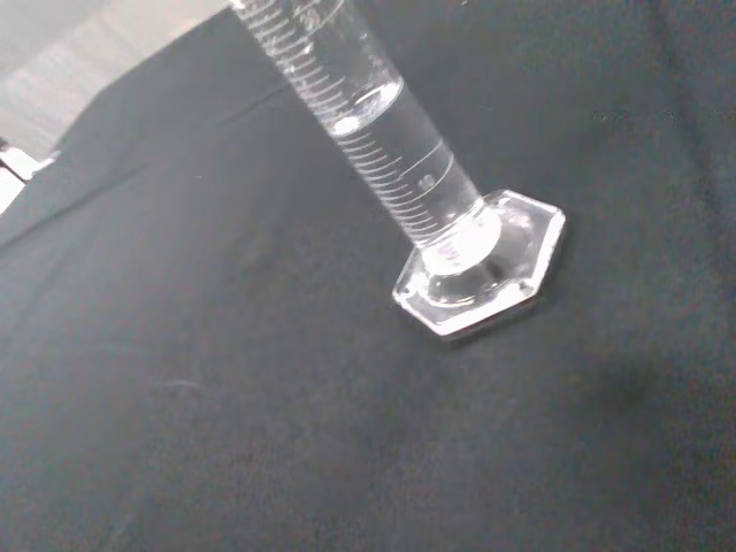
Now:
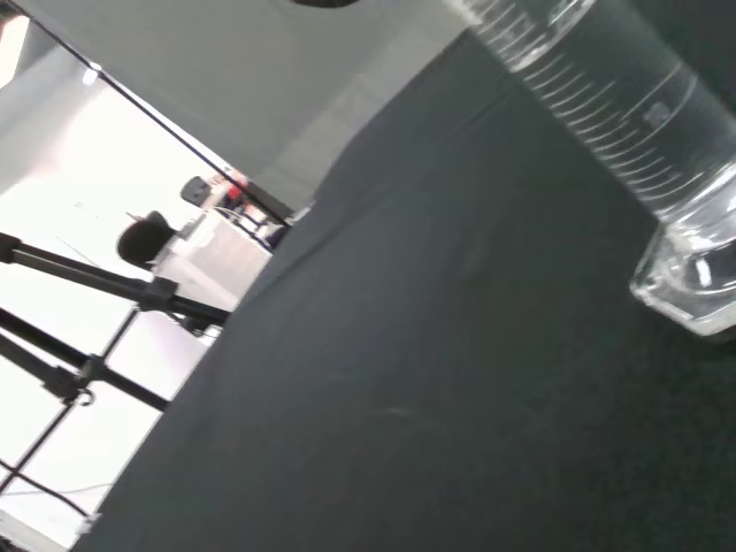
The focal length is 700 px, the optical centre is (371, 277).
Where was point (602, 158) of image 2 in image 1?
[386, 204]
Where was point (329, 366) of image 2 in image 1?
[102, 336]
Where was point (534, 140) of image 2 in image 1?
[308, 145]
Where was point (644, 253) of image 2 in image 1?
[403, 268]
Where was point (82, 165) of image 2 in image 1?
out of view
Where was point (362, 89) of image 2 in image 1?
[105, 26]
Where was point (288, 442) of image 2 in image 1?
[59, 409]
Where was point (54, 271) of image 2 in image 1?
out of view
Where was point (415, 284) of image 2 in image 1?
[196, 264]
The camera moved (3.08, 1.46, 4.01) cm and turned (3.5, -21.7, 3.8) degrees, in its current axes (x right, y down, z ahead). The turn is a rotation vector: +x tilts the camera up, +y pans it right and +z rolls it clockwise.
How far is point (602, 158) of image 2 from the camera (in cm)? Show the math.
In image 1: (386, 204)
Lens distortion: small
With the camera's turn undone = (386, 204) rotated by (-3.5, 21.7, -3.8) degrees = (662, 233)
Parallax in y = 233 − 158 = 75 px
Pixels from centre = 233 − 277 = -44 px
Depth = (focal length × move down − pixels from centre × move ahead) / parallax = (700 × 1.46 − (-44) × 4.01) / 75 = (1022 − (-176.44)) / 75 = 1198.44 / 75 = 16.0 cm
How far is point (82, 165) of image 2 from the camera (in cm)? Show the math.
In image 1: out of view, so can't triangulate
Depth by eye ≈ 636.4 cm
